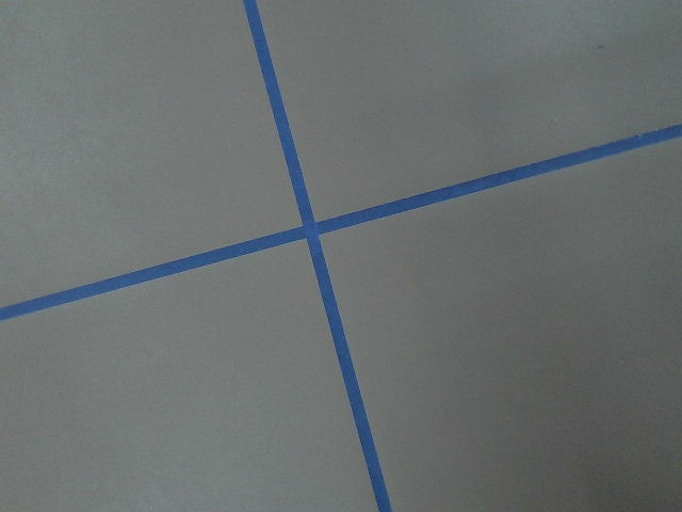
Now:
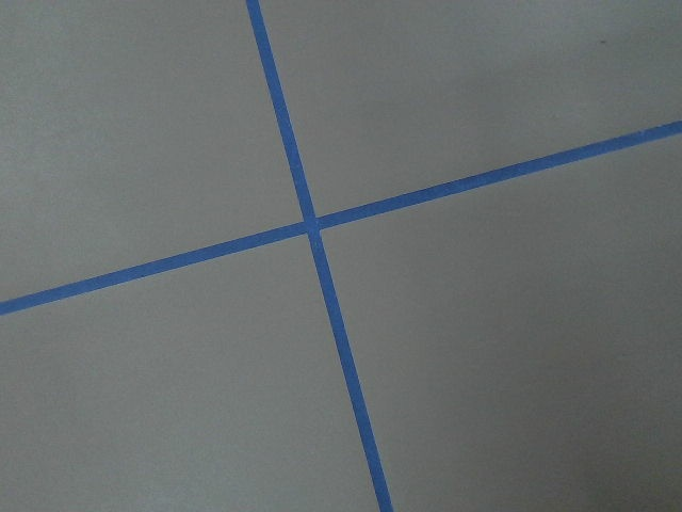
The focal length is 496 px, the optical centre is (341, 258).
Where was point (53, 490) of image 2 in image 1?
[54, 494]
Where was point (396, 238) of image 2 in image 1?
[395, 242]
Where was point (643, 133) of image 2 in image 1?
[640, 138]
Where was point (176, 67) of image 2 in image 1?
[175, 73]
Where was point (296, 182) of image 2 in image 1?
[295, 187]
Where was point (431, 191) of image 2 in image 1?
[429, 196]
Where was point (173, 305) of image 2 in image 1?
[173, 310]
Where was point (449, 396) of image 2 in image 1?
[448, 400]
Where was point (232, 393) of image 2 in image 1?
[232, 397]
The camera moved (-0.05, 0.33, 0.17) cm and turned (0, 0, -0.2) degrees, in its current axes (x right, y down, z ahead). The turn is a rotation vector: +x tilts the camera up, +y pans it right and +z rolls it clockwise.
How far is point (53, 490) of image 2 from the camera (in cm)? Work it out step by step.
In image 1: (54, 494)
Lens distortion: small
Without the rotation = (54, 494) rotated by (0, 0, 0.2) degrees = (53, 493)
Parallax in y = 493 - 490 = 3 px, too small to triangulate
Depth ~ 39.6 cm
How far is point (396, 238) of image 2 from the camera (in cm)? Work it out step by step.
In image 1: (395, 242)
Lens distortion: small
Without the rotation = (395, 242) rotated by (0, 0, 0.2) degrees = (395, 242)
Parallax in y = 242 - 238 = 4 px, too small to triangulate
Depth ~ 39.0 cm
